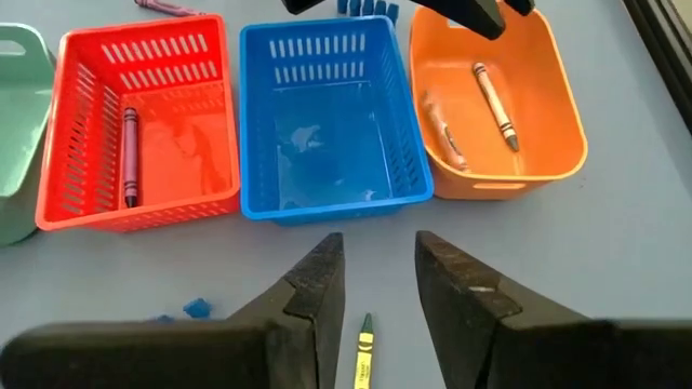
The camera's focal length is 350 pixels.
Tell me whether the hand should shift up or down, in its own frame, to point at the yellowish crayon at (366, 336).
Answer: down
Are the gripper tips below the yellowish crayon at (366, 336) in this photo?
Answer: no
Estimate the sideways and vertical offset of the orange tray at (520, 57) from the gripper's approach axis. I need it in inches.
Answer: right by 5.2 in, up by 2.4 in
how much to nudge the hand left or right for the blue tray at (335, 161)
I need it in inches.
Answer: left by 0.7 in
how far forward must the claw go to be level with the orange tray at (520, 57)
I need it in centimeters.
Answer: 21.2 cm
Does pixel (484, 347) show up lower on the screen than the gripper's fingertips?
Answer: yes
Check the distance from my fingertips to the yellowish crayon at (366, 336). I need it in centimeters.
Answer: 13.1 cm
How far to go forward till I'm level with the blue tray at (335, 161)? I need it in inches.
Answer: 6.7 in
